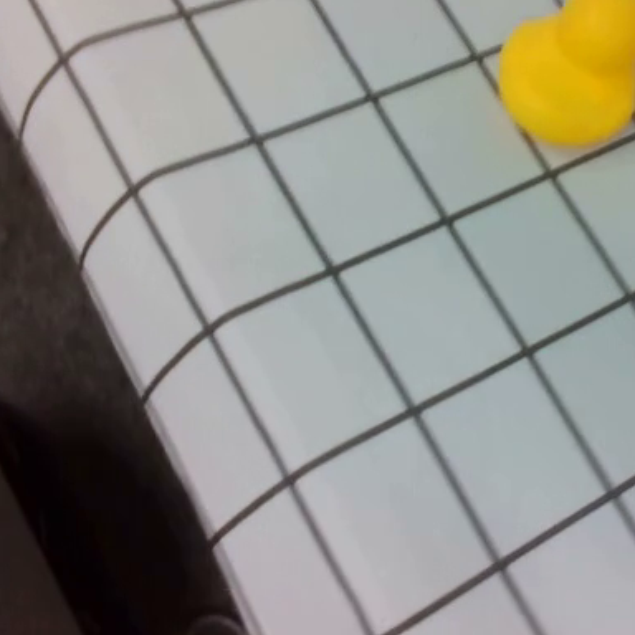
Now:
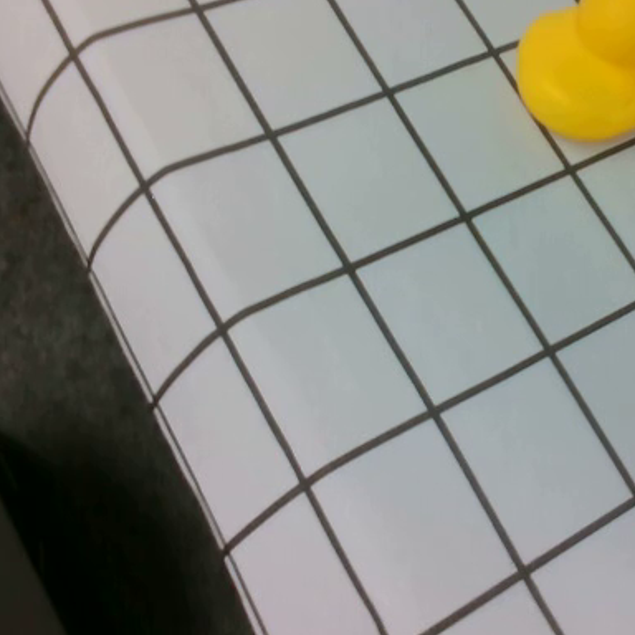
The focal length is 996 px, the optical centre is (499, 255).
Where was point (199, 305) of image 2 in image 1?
[186, 307]
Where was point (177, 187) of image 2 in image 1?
[165, 192]
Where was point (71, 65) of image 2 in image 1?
[61, 70]
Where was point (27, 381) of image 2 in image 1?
[27, 357]
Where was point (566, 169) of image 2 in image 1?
[546, 173]
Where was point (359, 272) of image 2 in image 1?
[343, 274]
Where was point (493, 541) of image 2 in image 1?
[469, 535]
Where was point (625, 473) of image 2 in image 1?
[600, 470]
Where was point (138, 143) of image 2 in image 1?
[126, 147]
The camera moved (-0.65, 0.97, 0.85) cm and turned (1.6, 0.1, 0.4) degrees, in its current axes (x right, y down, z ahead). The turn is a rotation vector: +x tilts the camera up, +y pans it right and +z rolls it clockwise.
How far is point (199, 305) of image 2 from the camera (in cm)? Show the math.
Same point in image 1: (186, 307)
Lens distortion: small
With the camera's turn undone = (186, 307) rotated by (-1.6, -0.1, -0.4) degrees = (184, 337)
Disparity in y = 337 − 305 = 32 px
Pixels from centre = 337 − 255 = 82 px
Depth = (focal length × move down − pixels from centre × move ahead) ÷ disparity = (996 × 0.97 − 82 × 0.85) ÷ 32 = (966.12 − 69.7) ÷ 32 = 896.42 ÷ 32 = 28.0 cm
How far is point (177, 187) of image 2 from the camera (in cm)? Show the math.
Same point in image 1: (165, 192)
Lens distortion: small
With the camera's turn undone = (165, 192) rotated by (-1.6, -0.1, -0.4) degrees = (163, 222)
Disparity in y = 222 − 187 = 35 px
Pixels from centre = 222 − 255 = -33 px
Depth = (focal length × move down − pixels from centre × move ahead) ÷ disparity = (996 × 0.97 − (-33) × 0.85) ÷ 35 = (966.12 − (-28.05)) ÷ 35 = 994.17 ÷ 35 = 28.4 cm
